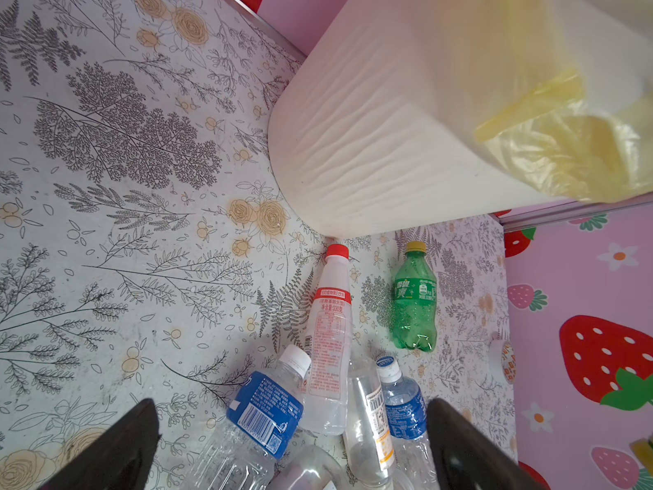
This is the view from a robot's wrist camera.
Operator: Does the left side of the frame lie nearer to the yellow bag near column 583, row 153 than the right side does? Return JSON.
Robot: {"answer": "no"}
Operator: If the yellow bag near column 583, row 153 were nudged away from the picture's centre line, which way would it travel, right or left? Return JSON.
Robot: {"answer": "right"}
